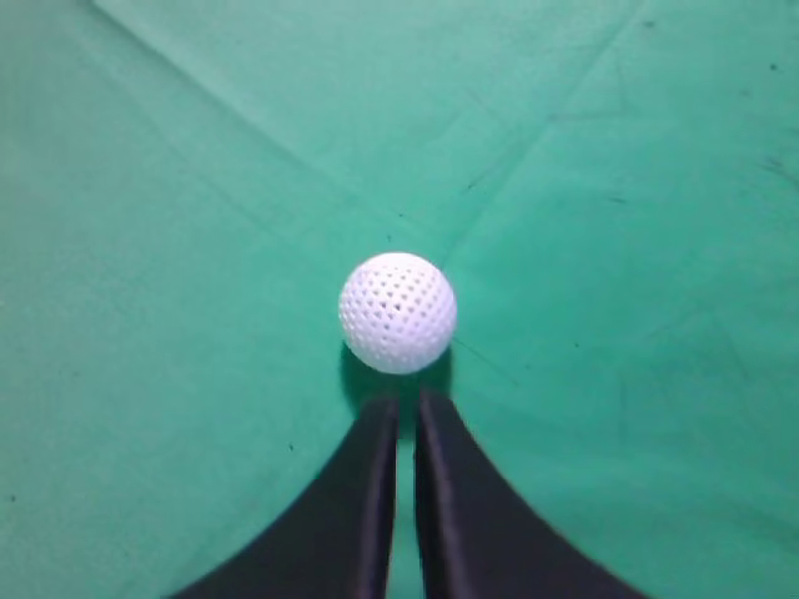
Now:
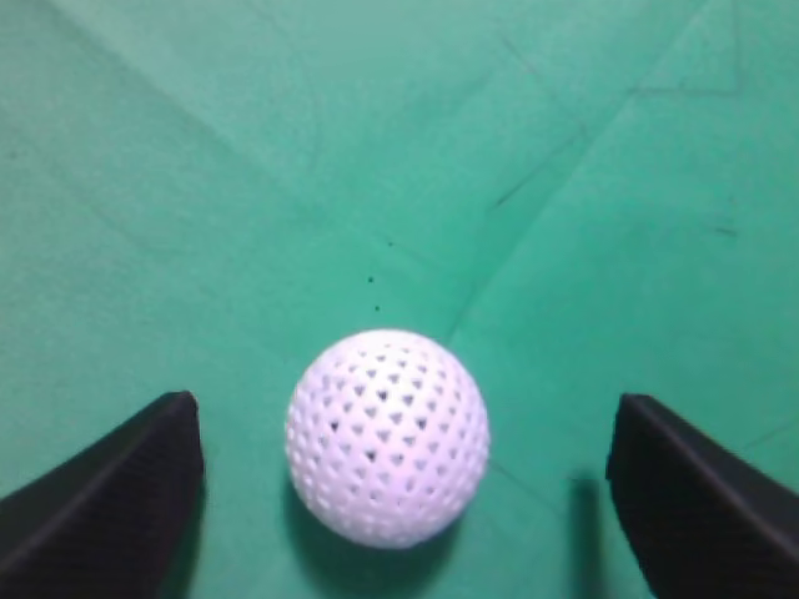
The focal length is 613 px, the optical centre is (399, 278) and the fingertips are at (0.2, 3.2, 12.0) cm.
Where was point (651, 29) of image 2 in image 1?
[562, 79]
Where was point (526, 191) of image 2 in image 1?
[486, 180]
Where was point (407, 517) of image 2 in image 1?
[410, 350]
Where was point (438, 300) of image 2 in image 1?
[433, 249]
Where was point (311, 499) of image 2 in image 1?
[354, 340]
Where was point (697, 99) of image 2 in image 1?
[595, 120]
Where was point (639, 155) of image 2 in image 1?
[559, 156]
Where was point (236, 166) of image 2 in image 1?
[306, 172]
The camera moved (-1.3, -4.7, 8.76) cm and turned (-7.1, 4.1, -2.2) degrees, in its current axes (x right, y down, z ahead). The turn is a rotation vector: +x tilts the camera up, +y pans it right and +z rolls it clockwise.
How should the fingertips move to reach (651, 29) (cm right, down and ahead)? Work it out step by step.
Match in image 1: (562, 79)
Lens distortion: small
With the camera's turn undone = (562, 79) rotated by (7.1, -4.1, 2.2) degrees = (532, 1)
Shift in x = 532 - 651 = -119 px
Pixels from centre = 532 - 399 = 133 px
Depth = (focal length * move right - pixels from centre * move ahead) / shift = (613 * (-1.3) - 133 * 8.76) / (-119) = (-796.9 - 1165.08) / (-119) = -1961.98 / (-119) = 16.5 cm
Right of the camera = (x - centre x) * depth / focal length = (651 - 399) * 16.5 / 613 = 6.8 cm
Down from the camera = (y - centre y) * depth / focal length = (29 - 278) * 16.5 / 613 = -6.7 cm
Offset = (right, down, depth) - fingertips = (6.8, -6.7, 16.5) - (0.2, 3.2, 12.0) = (6.6, -9.9, 4.5) cm
If I closed now, would that point be between the fingertips? no
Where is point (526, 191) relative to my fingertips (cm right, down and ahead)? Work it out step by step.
Match in image 1: (486, 180)
Lens distortion: small
With the camera's turn undone = (486, 180) rotated by (7.1, -4.1, 2.2) degrees = (449, 104)
Shift in y = 104 - 191 = -87 px
Pixels from centre = 104 - 278 = -174 px
Depth = (focal length * move down - pixels from centre * move ahead) / shift = (613 * (-4.7) - (-174) * 8.76) / (-87) = (-2881.1 - (-1524.24)) / (-87) = -1356.86 / (-87) = 15.6 cm
Right of the camera = (x - centre x) * depth / focal length = (526 - 399) * 15.6 / 613 = 3.2 cm
Down from the camera = (y - centre y) * depth / focal length = (191 - 278) * 15.6 / 613 = -2.2 cm
Offset = (right, down, depth) - fingertips = (3.2, -2.2, 15.6) - (0.2, 3.2, 12.0) = (3.0, -5.4, 3.6) cm
If I closed now, would that point be between the fingertips? no
